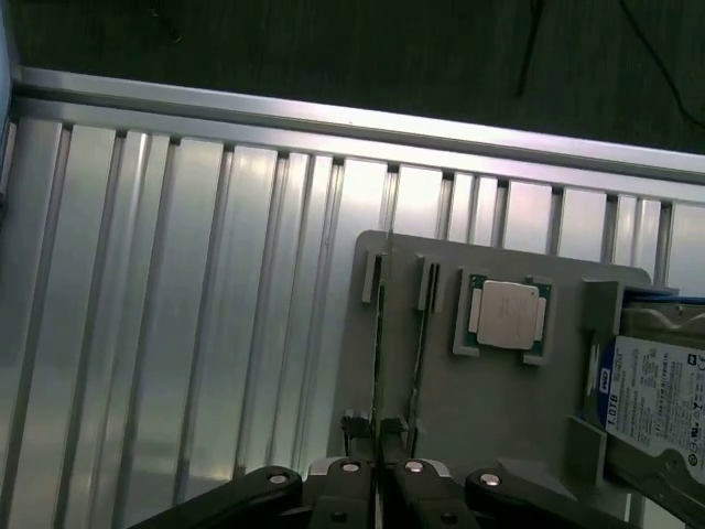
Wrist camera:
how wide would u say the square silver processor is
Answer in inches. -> 1.5 inches
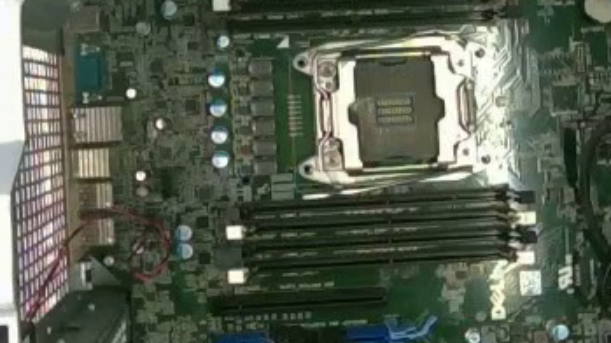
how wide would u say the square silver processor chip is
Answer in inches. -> 3.3 inches
